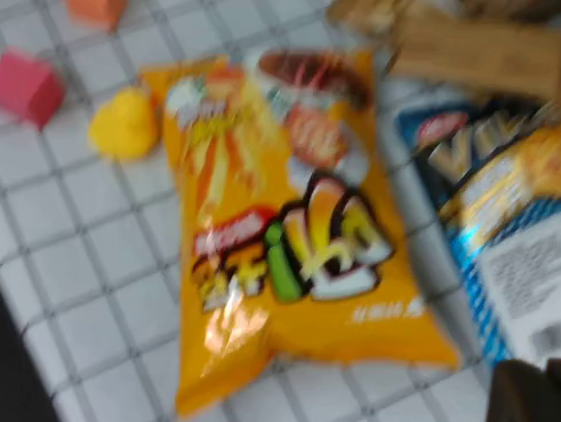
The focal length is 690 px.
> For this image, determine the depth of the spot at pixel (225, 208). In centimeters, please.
42.9
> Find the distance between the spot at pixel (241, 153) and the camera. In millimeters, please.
446
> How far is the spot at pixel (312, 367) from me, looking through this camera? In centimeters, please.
44.8
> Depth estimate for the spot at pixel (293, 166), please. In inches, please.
17.3
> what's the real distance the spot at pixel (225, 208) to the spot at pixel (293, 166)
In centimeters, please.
5.1
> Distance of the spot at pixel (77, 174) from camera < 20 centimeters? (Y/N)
N.
